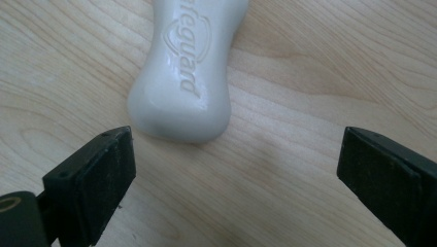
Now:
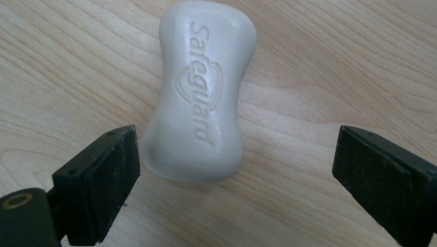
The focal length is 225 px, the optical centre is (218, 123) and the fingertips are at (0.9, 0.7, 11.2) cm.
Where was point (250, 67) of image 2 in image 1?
[243, 36]
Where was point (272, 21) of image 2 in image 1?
out of view
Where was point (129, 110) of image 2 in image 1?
[119, 72]
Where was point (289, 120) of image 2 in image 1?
[281, 90]
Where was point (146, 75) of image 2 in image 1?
[138, 39]
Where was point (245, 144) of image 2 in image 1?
[235, 111]
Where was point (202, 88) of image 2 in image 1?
[190, 40]
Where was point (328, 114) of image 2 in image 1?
[321, 86]
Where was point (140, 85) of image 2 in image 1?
[131, 48]
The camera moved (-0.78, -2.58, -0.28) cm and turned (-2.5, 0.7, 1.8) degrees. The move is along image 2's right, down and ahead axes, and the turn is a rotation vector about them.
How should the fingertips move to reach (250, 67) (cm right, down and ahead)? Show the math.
Same point in image 1: (243, 36)
Lens distortion: small
With the camera's turn undone = (243, 36) rotated by (2.5, -0.7, -1.8) degrees = (238, 24)
Shift in y = 24 - 67 = -43 px
Pixels from centre = 24 - 123 = -99 px
Depth = (focal length * move down - pixels from centre * move ahead) / shift = (225 * (-2.58) - (-99) * (-0.28)) / (-43) = (-580.5 - 27.72) / (-43) = -608.22 / (-43) = 14.1 cm
Right of the camera = (x - centre x) * depth / focal length = (250 - 218) * 14.1 / 225 = 2.0 cm
Down from the camera = (y - centre y) * depth / focal length = (67 - 123) * 14.1 / 225 = -3.5 cm
Offset = (right, down, depth) - fingertips = (2.0, -3.5, 14.1) - (0.9, 0.7, 11.2) = (1.1, -4.2, 2.9) cm
Between the fingers? no
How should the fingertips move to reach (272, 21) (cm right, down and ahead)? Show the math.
Same point in image 1: out of view, so can't triangulate
Depth ≈ 14.0 cm
Right of the camera = (x - centre x) * depth / focal length = (272 - 218) * 14.0 / 225 = 3.4 cm
Down from the camera = (y - centre y) * depth / focal length = (21 - 123) * 14.0 / 225 = -6.3 cm
Offset = (right, down, depth) - fingertips = (3.4, -6.3, 14.0) - (0.9, 0.7, 11.2) = (2.5, -7.0, 2.8) cm
Between the fingers? no
